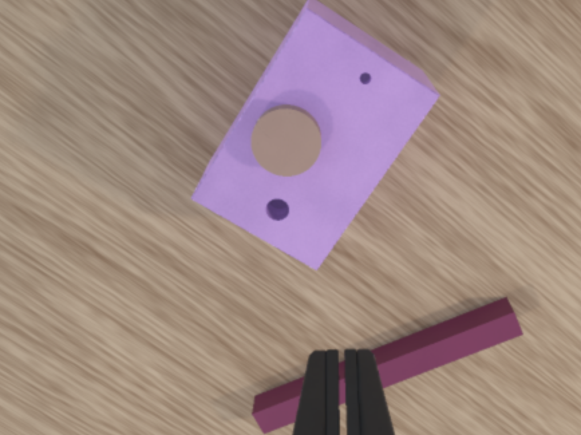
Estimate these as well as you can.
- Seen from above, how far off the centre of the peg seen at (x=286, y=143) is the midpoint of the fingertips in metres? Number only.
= 0.020
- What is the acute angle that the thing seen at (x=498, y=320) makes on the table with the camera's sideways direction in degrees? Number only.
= 26
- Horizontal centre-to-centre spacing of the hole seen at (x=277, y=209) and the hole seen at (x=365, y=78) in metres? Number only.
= 0.066
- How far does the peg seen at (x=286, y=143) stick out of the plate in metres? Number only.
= 0.007
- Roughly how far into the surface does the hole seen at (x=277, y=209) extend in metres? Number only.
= 0.014
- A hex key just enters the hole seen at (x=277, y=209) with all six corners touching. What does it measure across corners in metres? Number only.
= 0.010
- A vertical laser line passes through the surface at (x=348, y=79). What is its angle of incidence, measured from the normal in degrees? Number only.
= 0
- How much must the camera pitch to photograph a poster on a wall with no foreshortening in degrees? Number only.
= 67
